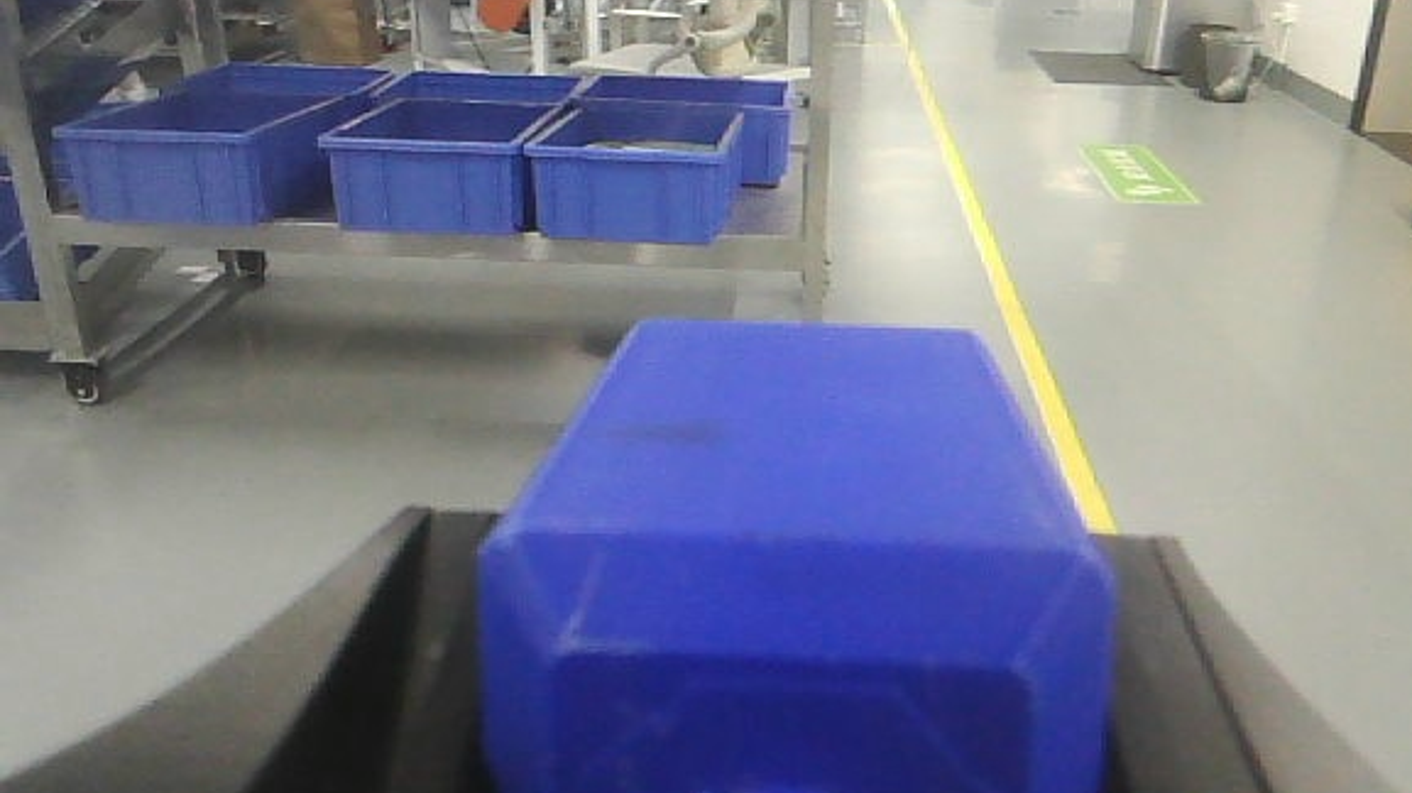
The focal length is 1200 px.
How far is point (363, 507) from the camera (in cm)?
205.9
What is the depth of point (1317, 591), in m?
1.867
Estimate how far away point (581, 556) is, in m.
0.077
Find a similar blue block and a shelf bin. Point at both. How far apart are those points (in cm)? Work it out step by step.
Similar blue block: pixel (796, 595), depth ~ 7.5 cm
Shelf bin: pixel (422, 165), depth ~ 209.1 cm
Gap in the image plane ~ 66.5 cm
Depth gap = 209.1 - 7.5 = 201.6 cm
Straight-line distance = sqrt(gap in the image plane**2 + depth gap**2) = sqrt(66.5**2 + 201.6**2) = 212.3 cm
